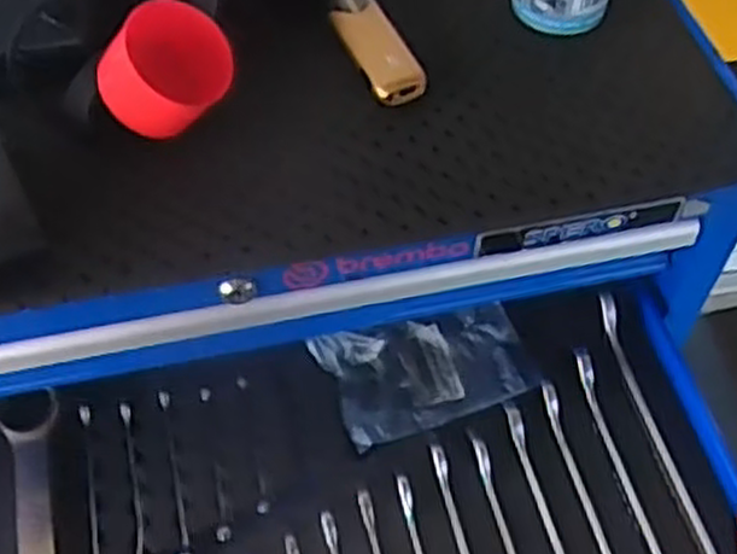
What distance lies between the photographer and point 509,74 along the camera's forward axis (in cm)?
60.2

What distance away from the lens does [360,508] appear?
0.58 metres

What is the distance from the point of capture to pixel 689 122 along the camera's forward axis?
586 millimetres

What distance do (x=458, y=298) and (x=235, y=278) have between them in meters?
0.21

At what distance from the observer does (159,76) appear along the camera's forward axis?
515 millimetres

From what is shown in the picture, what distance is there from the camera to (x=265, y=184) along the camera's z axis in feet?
1.78

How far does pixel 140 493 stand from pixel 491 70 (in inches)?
14.10

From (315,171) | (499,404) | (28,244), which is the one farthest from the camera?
(499,404)

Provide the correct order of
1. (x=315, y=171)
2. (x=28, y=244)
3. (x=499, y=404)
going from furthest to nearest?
(x=499, y=404), (x=315, y=171), (x=28, y=244)

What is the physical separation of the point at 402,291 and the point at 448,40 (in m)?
0.17

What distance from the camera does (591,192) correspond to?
1.773 ft

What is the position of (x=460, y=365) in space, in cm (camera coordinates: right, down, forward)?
(6.4, 6.1, 63.6)

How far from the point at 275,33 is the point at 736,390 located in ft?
4.21

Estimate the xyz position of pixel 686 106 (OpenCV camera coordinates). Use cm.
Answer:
(20.6, -11.0, 59.4)

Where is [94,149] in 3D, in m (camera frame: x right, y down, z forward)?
(-0.163, -0.076, 0.549)

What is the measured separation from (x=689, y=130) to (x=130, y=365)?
408 mm

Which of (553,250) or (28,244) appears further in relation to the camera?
(553,250)

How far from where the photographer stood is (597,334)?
0.65 metres

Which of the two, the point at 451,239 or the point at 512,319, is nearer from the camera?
the point at 451,239

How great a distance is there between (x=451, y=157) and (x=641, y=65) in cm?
15.5

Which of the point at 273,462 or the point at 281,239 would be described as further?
the point at 273,462

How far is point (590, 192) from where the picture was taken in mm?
540

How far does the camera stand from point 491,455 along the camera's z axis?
601mm
